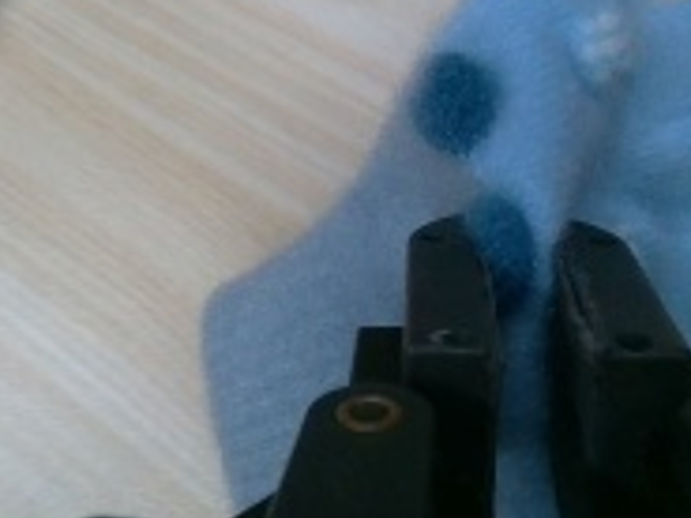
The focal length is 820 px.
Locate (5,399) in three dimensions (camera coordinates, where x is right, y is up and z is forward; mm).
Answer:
(-67, -28, 171)

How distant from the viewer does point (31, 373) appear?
6.75 inches

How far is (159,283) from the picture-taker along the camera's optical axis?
0.171 m

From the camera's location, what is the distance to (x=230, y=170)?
0.173 meters

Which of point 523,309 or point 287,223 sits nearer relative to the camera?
point 523,309

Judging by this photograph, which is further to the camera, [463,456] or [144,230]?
[144,230]

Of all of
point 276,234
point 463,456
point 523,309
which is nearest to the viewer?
point 463,456

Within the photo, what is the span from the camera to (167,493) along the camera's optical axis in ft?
0.539

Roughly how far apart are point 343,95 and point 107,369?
0.241ft

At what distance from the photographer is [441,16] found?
0.172 meters

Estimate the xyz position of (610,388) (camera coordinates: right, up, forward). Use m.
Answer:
(0.021, -0.010, 0.064)

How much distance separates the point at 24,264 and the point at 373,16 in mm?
89

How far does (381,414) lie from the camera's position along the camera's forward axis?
6.1cm

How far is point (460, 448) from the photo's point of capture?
2.57 inches

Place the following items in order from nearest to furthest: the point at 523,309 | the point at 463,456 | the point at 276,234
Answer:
1. the point at 463,456
2. the point at 523,309
3. the point at 276,234

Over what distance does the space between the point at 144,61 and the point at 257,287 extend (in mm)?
56

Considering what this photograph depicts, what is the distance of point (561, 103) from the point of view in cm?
8.7

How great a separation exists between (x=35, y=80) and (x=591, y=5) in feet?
0.434

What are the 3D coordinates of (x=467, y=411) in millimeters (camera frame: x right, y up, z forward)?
(10, -12, 65)

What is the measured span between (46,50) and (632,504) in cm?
16.0

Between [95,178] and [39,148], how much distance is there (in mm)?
14

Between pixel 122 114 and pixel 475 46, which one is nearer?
pixel 475 46

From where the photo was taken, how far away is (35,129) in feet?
0.590
